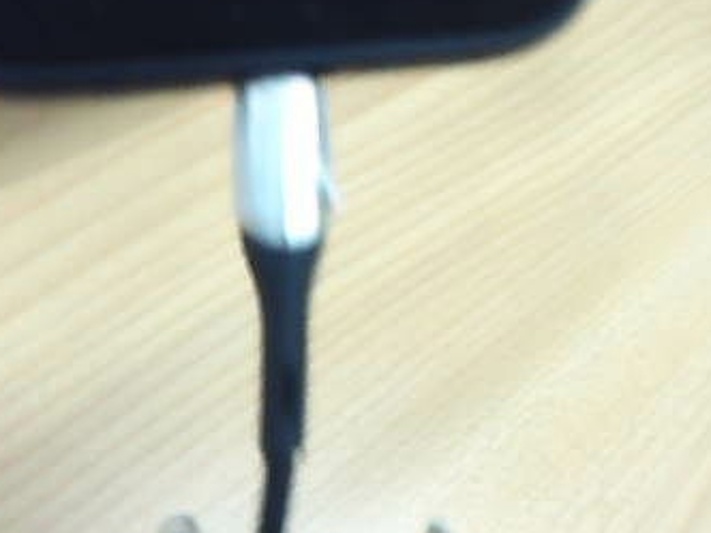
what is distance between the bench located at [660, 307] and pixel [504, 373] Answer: My estimate is 5.9 cm.
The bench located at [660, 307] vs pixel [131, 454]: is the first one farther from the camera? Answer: Yes
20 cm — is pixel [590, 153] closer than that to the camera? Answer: No
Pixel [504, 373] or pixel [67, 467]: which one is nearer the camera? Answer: Pixel [67, 467] is closer.
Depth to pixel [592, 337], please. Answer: 23.9 cm, roughly.
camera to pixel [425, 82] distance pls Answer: Around 23.7 cm.
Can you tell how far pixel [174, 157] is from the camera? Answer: 19.6 cm from the camera.
